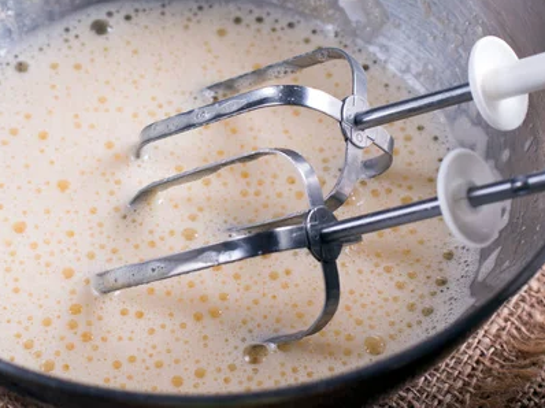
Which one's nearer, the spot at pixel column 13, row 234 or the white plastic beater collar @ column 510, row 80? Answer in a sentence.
In the comparison between the spot at pixel column 13, row 234 and the white plastic beater collar @ column 510, row 80, the closer to the camera is the white plastic beater collar @ column 510, row 80.
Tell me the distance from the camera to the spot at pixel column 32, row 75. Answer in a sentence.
The camera sees the spot at pixel column 32, row 75 at a depth of 22.3 in.
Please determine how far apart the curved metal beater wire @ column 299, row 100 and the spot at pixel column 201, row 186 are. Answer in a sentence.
The curved metal beater wire @ column 299, row 100 and the spot at pixel column 201, row 186 sit about 2.2 in from each other.
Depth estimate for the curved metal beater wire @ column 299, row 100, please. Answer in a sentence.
The camera sees the curved metal beater wire @ column 299, row 100 at a depth of 19.3 in.
